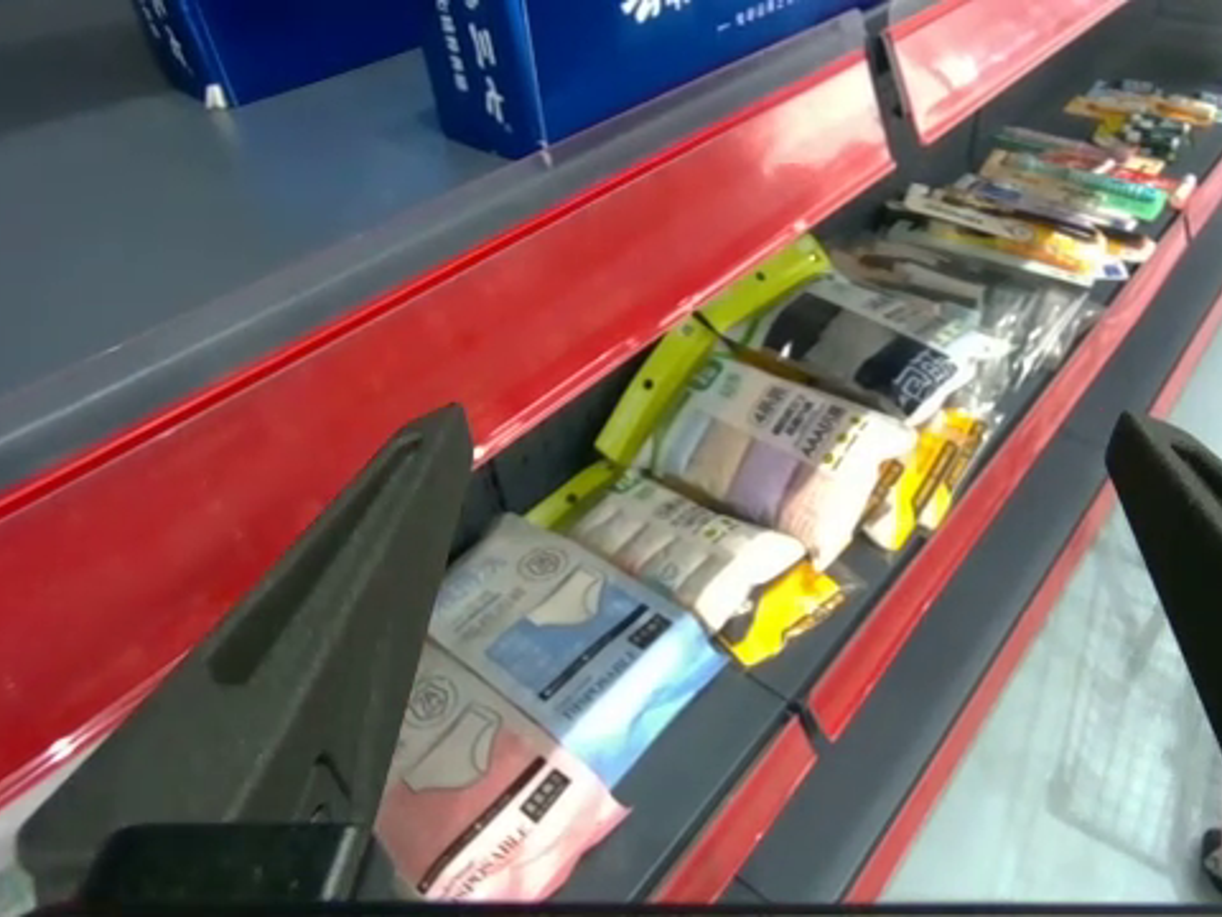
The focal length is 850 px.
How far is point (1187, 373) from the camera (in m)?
1.45
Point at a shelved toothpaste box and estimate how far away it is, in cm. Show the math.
Pixel: (571, 638)
Opposite edges: (515, 704), (622, 574)
Size in the image = √((622 − 515)² + (704 − 574)²) = 168 px
True size ≈ 11.5 cm
Depth = focal length × true size / size in the image = 850 × 11.5 / 168 = 58.2 cm
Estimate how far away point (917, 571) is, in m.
0.66
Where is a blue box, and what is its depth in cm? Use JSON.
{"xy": [543, 64], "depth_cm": 19.1}
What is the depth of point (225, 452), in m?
0.15
